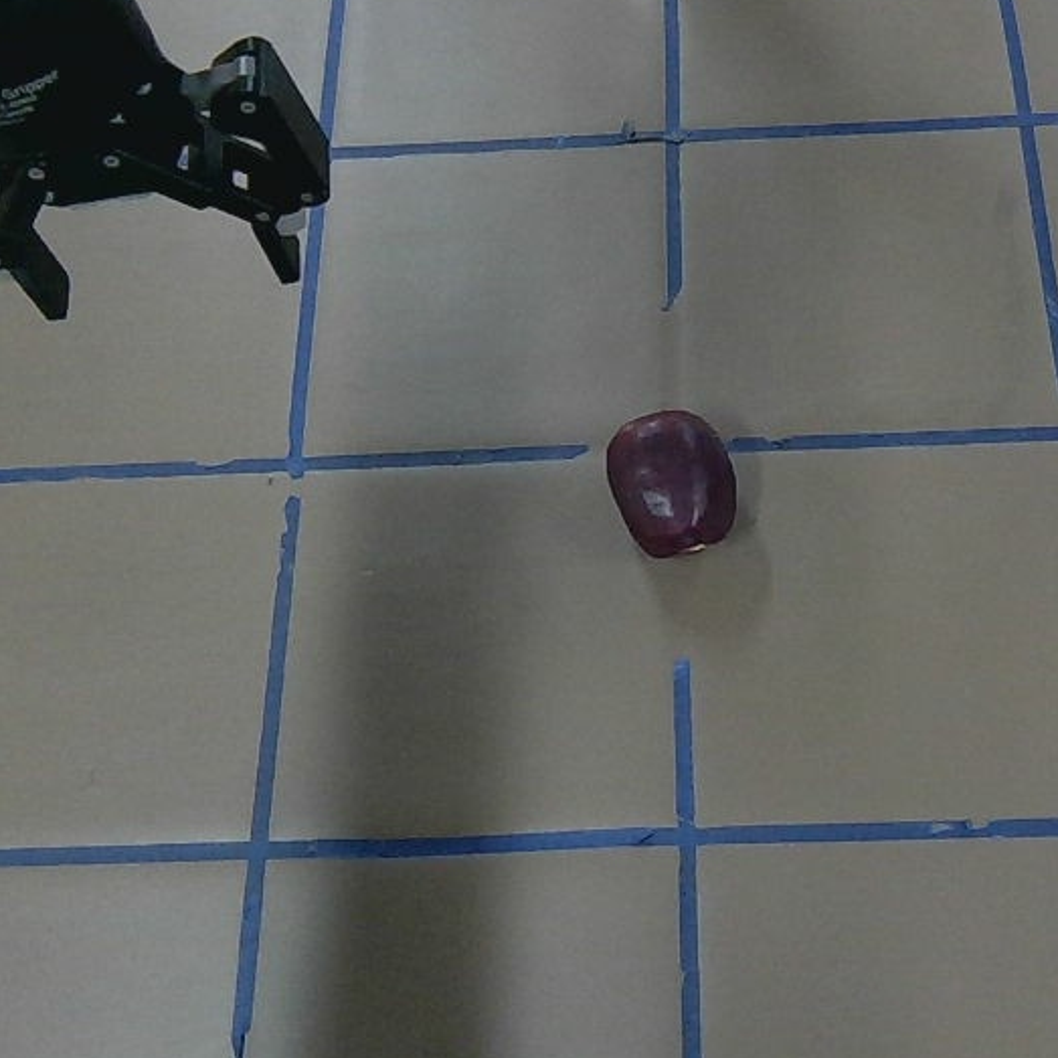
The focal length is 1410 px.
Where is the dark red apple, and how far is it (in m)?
(670, 474), 0.802 m
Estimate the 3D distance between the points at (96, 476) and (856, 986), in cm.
55.5
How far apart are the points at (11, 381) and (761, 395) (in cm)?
49.6
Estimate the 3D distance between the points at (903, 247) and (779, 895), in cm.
42.7
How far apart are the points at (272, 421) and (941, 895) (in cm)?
49.9
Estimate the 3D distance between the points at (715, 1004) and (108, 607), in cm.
43.0
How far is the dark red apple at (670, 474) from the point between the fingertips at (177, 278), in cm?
32.7
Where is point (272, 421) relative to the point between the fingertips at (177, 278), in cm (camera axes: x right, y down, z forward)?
-5.7, 4.4, 35.6
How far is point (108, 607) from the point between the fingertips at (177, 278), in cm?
37.5
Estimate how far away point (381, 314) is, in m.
0.940
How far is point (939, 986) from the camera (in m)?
0.745
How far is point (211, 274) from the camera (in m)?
0.955
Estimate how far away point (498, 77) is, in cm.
100.9
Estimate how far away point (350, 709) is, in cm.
82.8
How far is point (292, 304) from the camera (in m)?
0.942
